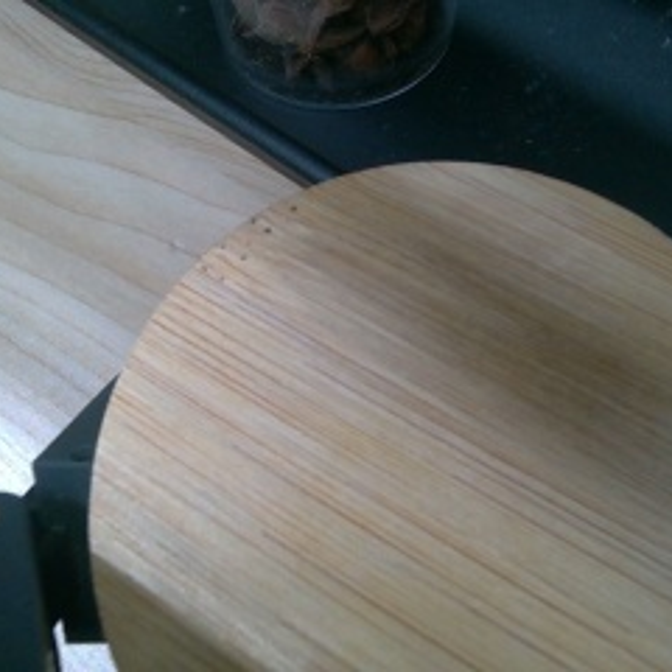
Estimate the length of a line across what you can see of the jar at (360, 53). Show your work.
Real size ≈ 5.6 cm
Edges: (228, 53), (443, 53)
Size in pixels = 443 − 228 = 215 px
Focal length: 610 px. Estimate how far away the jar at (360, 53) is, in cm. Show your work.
Distance from the camera = focal length × real size ÷ size in pixels = 610 × 5.6 ÷ 215 = 15.9 cm
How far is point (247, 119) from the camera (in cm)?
15.1
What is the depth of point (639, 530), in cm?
4.9
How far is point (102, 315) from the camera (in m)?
0.157
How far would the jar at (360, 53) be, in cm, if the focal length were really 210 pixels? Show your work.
Distance from the camera = focal length × real size ÷ size in pixels = 210 × 5.6 ÷ 215 = 5.5 cm
